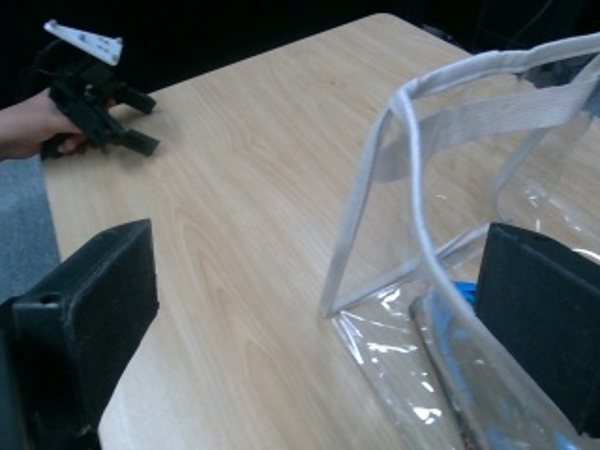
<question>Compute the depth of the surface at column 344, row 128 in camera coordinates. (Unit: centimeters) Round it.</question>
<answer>about 51 centimeters</answer>
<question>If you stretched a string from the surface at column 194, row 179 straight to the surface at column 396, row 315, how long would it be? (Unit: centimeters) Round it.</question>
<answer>about 27 centimeters</answer>
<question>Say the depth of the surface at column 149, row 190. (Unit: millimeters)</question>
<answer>about 458 millimeters</answer>
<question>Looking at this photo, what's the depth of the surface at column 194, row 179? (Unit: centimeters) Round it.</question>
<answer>about 46 centimeters</answer>
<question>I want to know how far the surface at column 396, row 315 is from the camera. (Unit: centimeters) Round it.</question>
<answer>about 34 centimeters</answer>
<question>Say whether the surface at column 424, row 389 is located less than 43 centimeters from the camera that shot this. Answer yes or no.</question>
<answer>yes</answer>
